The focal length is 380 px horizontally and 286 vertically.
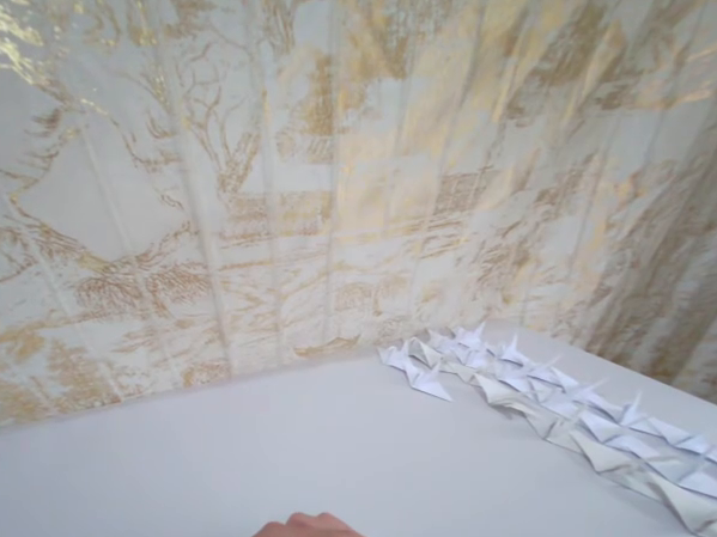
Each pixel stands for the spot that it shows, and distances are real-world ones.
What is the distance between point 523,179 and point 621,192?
0.743 feet

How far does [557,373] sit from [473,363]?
0.334ft

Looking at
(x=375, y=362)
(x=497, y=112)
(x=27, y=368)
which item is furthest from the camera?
(x=375, y=362)

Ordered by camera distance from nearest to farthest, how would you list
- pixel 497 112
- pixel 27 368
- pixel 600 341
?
pixel 27 368 → pixel 497 112 → pixel 600 341

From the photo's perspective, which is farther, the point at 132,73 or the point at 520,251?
the point at 520,251

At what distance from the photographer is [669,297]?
3.022 feet

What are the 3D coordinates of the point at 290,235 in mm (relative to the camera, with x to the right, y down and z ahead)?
(-70, -42, 384)

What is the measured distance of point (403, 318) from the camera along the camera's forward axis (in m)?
0.560

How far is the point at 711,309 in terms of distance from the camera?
2.910 ft

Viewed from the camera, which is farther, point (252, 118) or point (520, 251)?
point (520, 251)

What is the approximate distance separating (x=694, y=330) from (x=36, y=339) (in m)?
1.201

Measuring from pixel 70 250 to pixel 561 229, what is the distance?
67.7 cm

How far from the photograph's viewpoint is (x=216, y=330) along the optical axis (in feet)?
1.304

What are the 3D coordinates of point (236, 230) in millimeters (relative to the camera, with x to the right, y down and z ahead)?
(-116, -46, 354)

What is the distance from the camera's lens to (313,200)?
1.249ft

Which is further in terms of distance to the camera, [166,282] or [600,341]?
[600,341]

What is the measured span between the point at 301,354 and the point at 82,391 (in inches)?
10.26

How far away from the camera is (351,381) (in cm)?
45.6

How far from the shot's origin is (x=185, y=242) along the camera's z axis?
333 mm

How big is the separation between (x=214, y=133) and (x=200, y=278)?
0.538 feet

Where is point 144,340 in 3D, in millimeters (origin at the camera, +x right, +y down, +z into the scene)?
(-224, 99, 359)

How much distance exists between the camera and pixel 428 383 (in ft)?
1.502

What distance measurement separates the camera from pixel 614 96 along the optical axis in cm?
58.7
